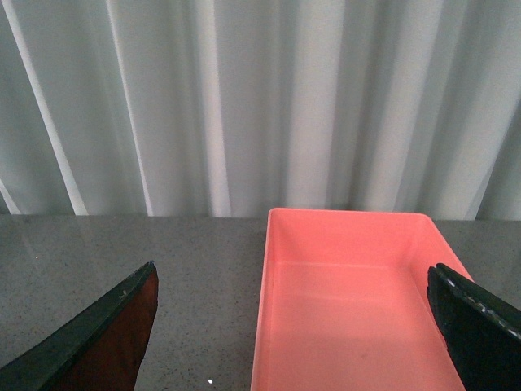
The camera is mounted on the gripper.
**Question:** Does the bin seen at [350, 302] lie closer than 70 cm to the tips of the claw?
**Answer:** Yes

